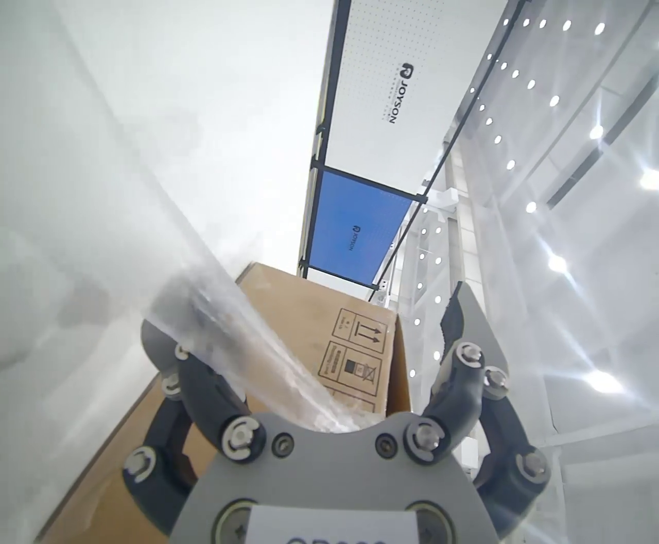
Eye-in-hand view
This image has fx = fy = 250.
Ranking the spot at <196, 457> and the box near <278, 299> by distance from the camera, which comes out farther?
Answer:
box near <278, 299>
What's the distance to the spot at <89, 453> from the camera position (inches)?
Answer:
4.9
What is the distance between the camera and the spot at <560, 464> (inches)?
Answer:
146.0
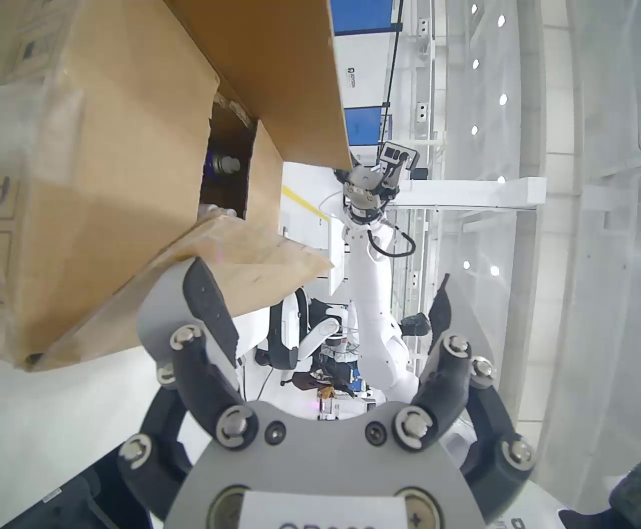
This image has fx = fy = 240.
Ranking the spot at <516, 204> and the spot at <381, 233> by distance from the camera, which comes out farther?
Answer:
spot at <516, 204>
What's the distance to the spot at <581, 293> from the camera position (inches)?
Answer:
162.6
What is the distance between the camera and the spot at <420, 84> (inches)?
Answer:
229.5
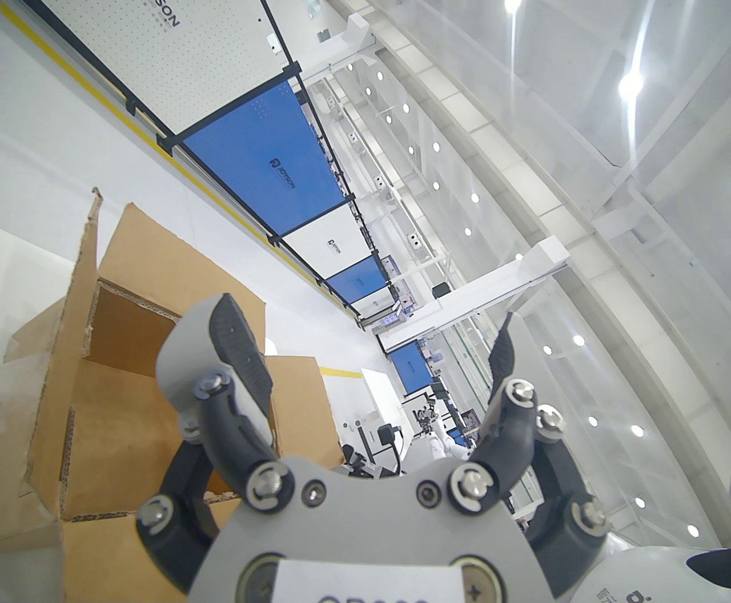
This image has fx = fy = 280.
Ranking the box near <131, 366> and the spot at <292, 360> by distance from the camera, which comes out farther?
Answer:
spot at <292, 360>
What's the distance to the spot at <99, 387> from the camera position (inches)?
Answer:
14.4
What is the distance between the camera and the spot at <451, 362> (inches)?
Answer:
298.2
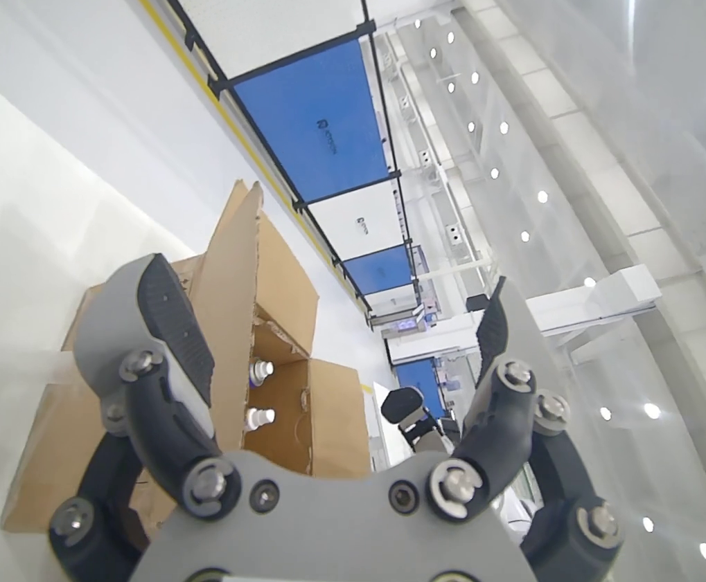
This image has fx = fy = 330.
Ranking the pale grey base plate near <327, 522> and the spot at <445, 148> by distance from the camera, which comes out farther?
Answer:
spot at <445, 148>
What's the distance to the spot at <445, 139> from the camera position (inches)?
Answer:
316.0
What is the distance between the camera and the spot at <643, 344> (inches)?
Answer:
208.7
